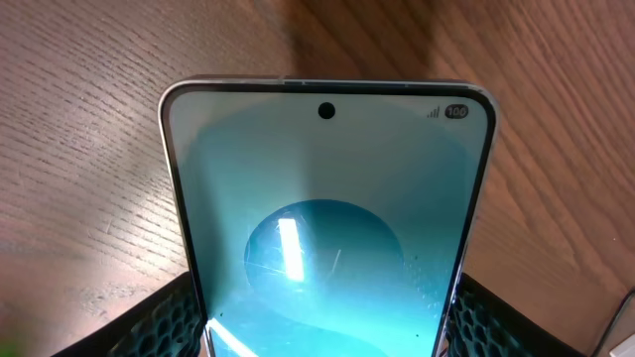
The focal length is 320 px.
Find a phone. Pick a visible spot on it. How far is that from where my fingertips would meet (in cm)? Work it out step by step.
Where the fingertips would meet: at (316, 292), depth ≈ 9.5 cm
Phone: at (327, 169), depth ≈ 7.1 cm
Forward = object depth - fingertip depth = 7.1 - 9.5 = -2.4 cm
Right of the fingertips ≈ 0.3 cm
Down from the fingertips ≈ -3.6 cm
Straight-line distance = √(forward² + right² + down²) = √((-2.4)² + 0.3² + (-3.6)²) = 4.3 cm
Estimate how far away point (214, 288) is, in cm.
8.7
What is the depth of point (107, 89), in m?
0.161
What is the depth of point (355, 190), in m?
0.073
